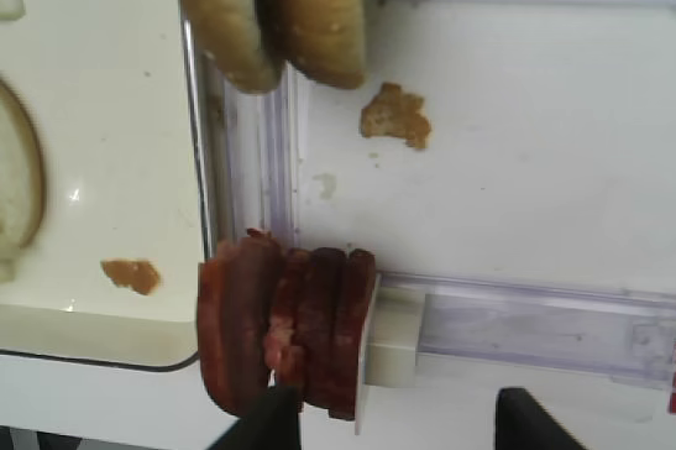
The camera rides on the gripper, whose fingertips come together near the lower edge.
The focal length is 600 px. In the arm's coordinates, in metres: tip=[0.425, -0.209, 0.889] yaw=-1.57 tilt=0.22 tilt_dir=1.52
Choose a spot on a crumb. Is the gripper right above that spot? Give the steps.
Crumb: pixel (391, 114)
Spot straight below the gripper: (465, 243)
Error right in the picture ≈ -0.029 m
Error up in the picture ≈ 0.047 m
Picture right, in the arm's axes = (cos(yaw), sin(yaw)) = (cos(-1.57), sin(-1.57)) = (0.001, -1.000)
Picture up, in the arm's axes = (-sin(yaw), cos(yaw)) = (1.000, 0.001)
Move = error right · picture right + error up · picture up = -0.029 · (0.001, -1.000) + 0.047 · (1.000, 0.001) = (0.047, 0.029) m
Target = tip + move = (0.425, -0.209) + (0.047, 0.029) = (0.472, -0.180) m
Length of the move = √(0.047² + 0.029²) = 0.055 m
Lined up (within 0.02 m)? 0.055 ≥ 0.02, so no
